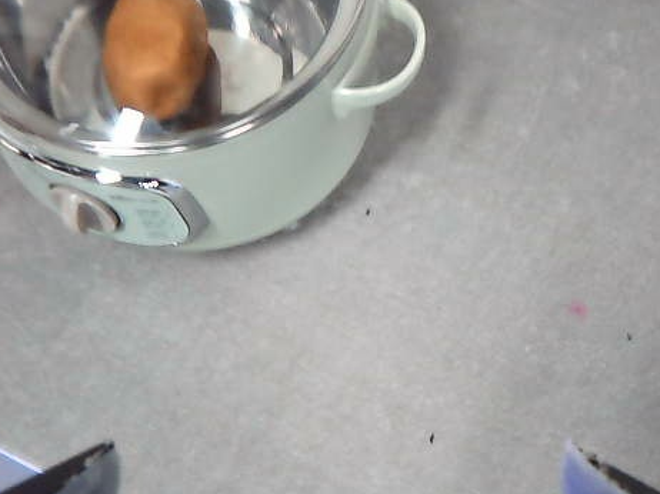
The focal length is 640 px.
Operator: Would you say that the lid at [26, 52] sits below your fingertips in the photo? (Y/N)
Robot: N.
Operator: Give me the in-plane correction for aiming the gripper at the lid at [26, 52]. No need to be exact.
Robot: Move 0.20 m left and 0.09 m up to align with the lid at [26, 52].
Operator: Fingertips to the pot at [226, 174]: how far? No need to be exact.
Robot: It's 0.26 m.
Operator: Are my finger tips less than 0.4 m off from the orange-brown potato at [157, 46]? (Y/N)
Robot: Y
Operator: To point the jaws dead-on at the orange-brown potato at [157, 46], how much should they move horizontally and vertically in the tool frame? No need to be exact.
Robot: The sideways and vertical offset from the gripper's axis to the orange-brown potato at [157, 46] is 0.11 m left and 0.09 m up.
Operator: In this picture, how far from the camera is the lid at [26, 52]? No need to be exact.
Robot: The camera is 0.40 m from the lid at [26, 52].
